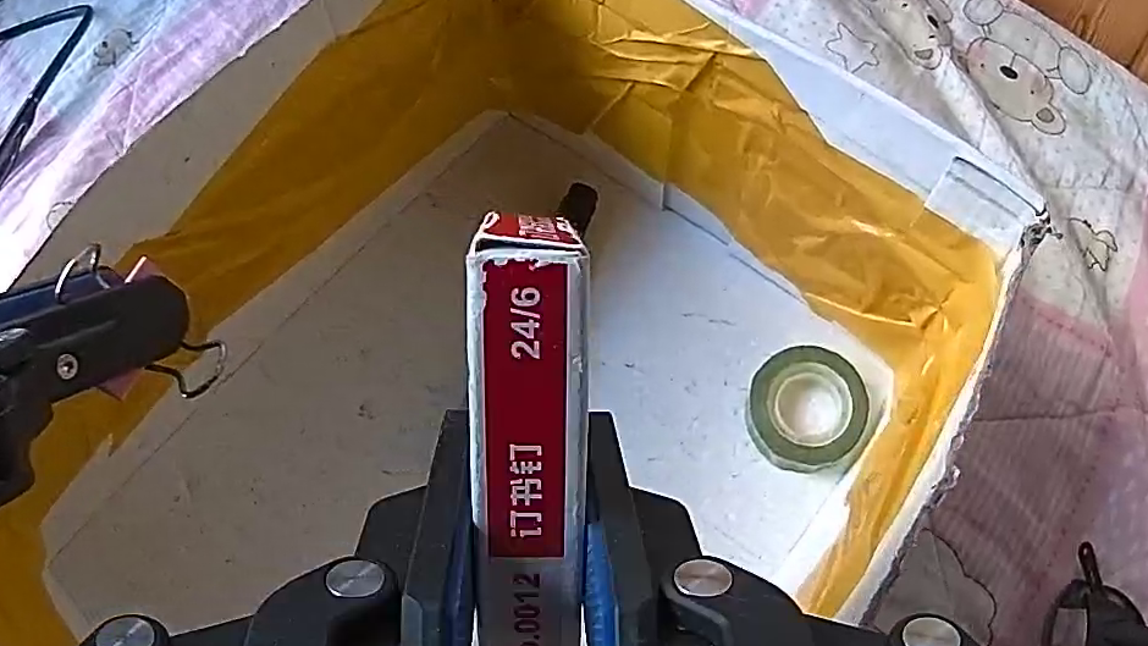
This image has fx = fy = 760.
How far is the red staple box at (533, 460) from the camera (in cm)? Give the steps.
True size ≈ 1.4 cm
Opposite edges: (470, 460), (585, 460)
Size in the image = 585 − 470 = 115 px
Distance from the camera = focal length × true size / size in the image = 760 × 1.4 / 115 = 9.3 cm
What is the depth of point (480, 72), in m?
0.323
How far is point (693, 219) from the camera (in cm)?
31.8
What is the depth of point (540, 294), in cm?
8.6
